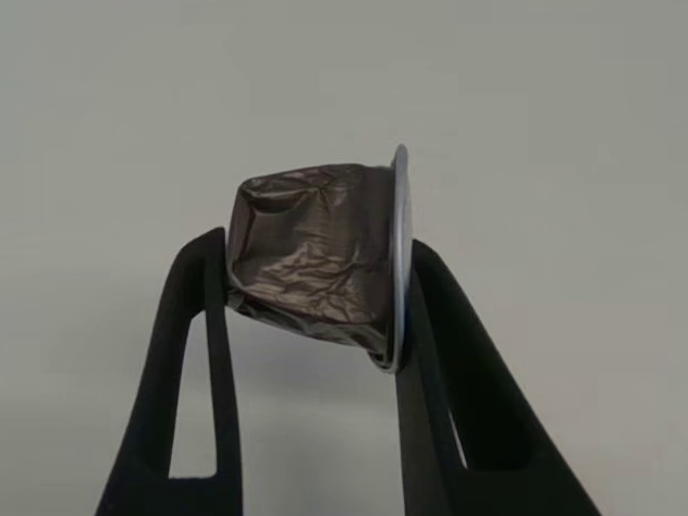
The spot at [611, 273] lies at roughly 7.3 in from the camera.
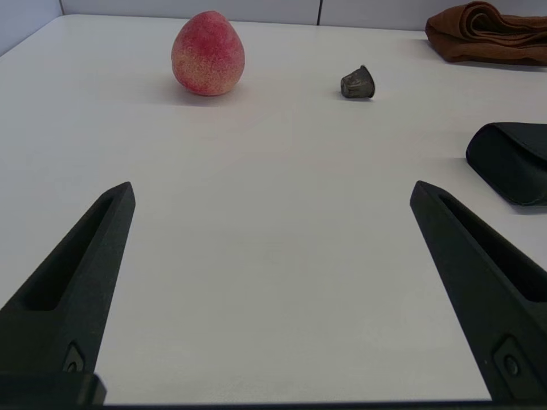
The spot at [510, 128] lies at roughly 11.9 in from the camera.
